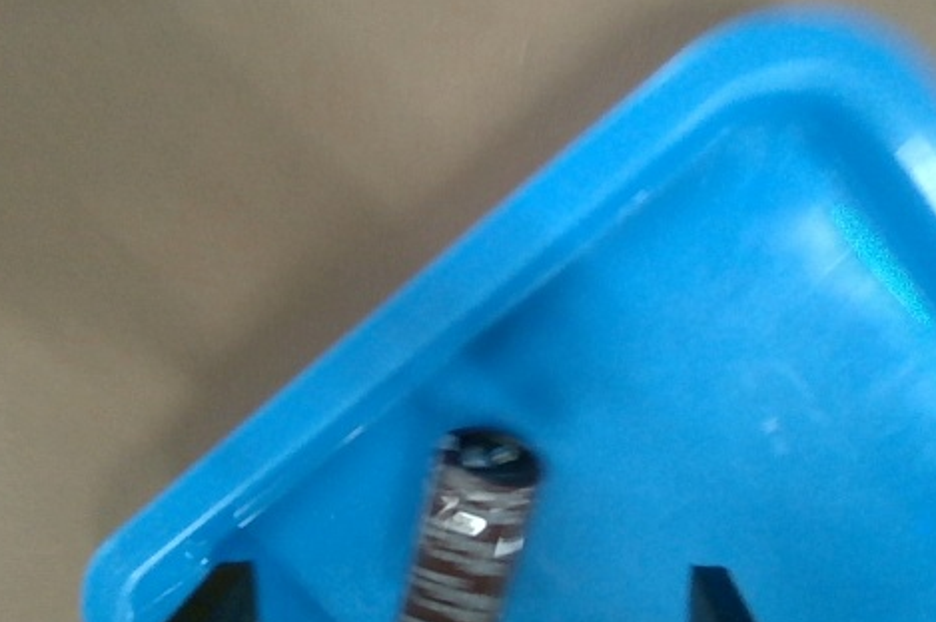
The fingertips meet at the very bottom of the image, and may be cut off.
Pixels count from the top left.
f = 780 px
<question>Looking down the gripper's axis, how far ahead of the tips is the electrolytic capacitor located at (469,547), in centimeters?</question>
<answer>Approximately 4.0 centimeters.</answer>
